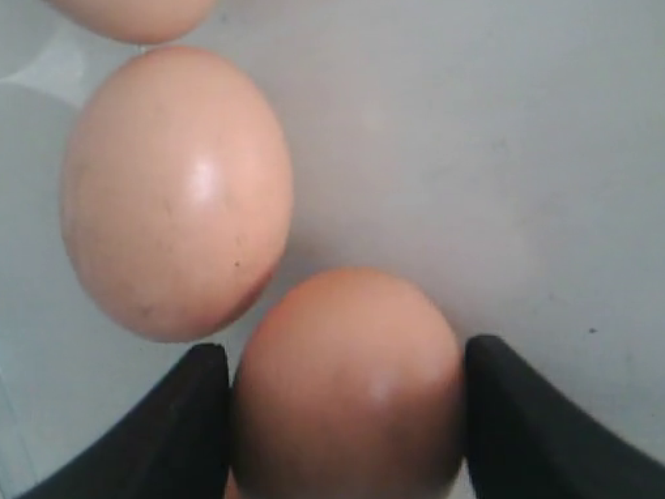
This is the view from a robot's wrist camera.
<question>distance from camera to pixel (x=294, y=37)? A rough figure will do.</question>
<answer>131mm</answer>
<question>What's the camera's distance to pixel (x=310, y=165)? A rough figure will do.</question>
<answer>141mm</answer>
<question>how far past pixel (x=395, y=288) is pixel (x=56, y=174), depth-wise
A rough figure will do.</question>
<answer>84mm</answer>
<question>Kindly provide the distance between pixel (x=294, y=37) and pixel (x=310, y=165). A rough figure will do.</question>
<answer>27mm</answer>
